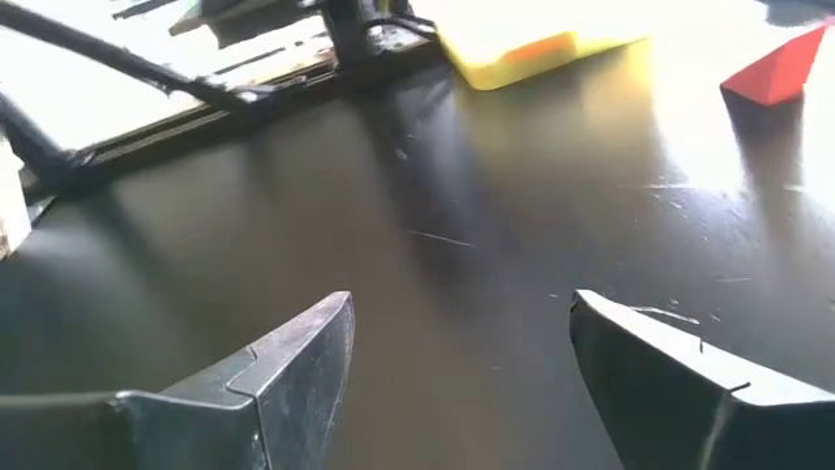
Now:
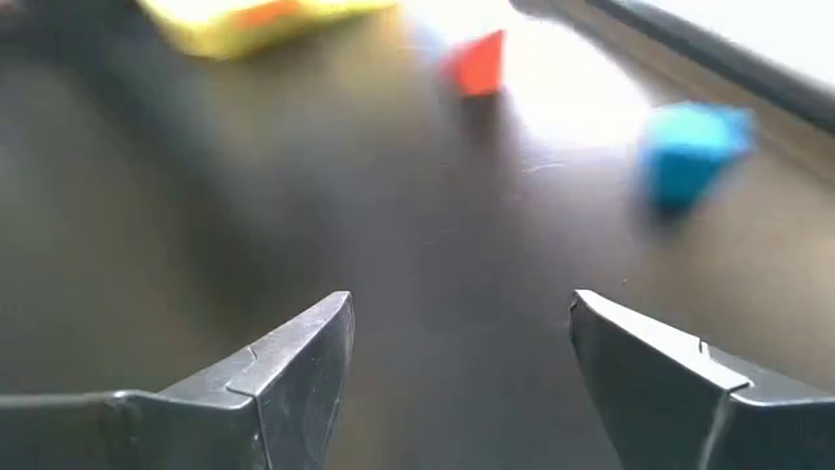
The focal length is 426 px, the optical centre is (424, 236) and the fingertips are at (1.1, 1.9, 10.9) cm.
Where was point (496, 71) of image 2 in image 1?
[805, 74]
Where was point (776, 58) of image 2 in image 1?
out of view
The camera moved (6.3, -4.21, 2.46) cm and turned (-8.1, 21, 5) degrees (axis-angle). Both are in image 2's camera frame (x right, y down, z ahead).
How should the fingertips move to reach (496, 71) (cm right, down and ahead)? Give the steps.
Match in image 1: (805, 74)
Lens distortion: small
Corrected for the turn = (805, 74) rotated by (8.1, -21, -5) degrees = (585, 21)
Parallax in x = 585 - 496 = 89 px
Pixels from centre = 585 - 424 = 161 px
Depth = (focal length * move right - pixels from centre * move ahead) / parallax = (426 * 6.3 - 161 * 2.46) / 89 = (2683.8 - 396.06) / 89 = 2287.74 / 89 = 25.7 cm
Right of the camera = (x - centre x) * depth / focal length = (496 - 424) * 25.7 / 426 = 4.3 cm
Down from the camera = (y - centre y) * depth / focal length = (71 - 236) * 25.7 / 426 = -10.0 cm
Offset = (right, down, depth) - fingertips = (4.3, -10.0, 25.7) - (1.1, 1.9, 10.9) = (3.2, -11.9, 14.8) cm
If I closed now, would that point be between the fingertips? no
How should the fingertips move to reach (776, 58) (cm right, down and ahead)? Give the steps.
Match in image 1: out of view, so can't triangulate
Estimated depth ~ 23.0 cm
Right of the camera ~ 19.3 cm
Down from the camera ~ -9.8 cm
Offset = (right, down, depth) - fingertips = (19.3, -9.8, 23.0) - (1.1, 1.9, 10.9) = (18.2, -11.7, 12.1) cm
If I closed now, would that point be between the fingertips? no
